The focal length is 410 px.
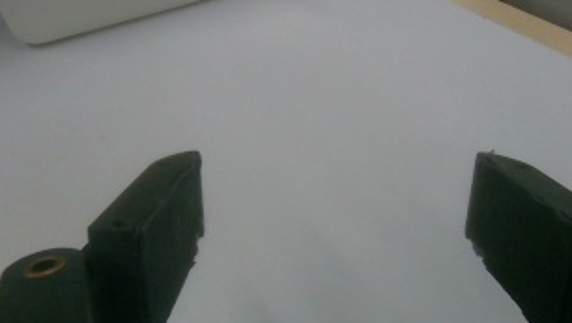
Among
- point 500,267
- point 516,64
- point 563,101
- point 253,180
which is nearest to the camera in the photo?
point 500,267

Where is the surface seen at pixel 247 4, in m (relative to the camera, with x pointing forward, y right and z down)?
(0.392, -0.037, -0.153)

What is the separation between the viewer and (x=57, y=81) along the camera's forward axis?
304mm

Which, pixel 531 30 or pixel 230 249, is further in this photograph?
pixel 531 30

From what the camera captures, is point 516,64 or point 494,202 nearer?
point 494,202

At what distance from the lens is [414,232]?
8.64 inches

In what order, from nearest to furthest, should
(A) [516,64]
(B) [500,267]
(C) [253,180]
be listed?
(B) [500,267] → (C) [253,180] → (A) [516,64]

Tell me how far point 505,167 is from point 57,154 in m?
0.25

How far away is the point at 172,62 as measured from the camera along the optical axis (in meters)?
0.32

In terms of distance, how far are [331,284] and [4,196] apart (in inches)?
7.38

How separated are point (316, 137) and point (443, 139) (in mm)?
86

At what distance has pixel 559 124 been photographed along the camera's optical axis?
28.0cm

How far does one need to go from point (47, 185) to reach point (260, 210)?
125 millimetres

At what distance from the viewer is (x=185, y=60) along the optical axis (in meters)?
0.33

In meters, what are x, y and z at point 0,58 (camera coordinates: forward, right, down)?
(0.322, -0.224, -0.081)

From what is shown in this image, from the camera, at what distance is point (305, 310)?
0.624 feet

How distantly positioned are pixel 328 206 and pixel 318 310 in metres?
0.06

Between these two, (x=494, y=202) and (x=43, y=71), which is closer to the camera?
(x=494, y=202)

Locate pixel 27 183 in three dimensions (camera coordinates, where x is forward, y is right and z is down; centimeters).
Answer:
(23.9, -14.9, 1.3)

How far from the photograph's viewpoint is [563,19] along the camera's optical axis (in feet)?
5.97

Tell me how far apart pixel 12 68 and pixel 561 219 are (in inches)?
14.33

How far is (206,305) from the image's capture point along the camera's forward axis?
19.1 cm

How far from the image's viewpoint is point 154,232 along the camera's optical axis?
0.07 metres
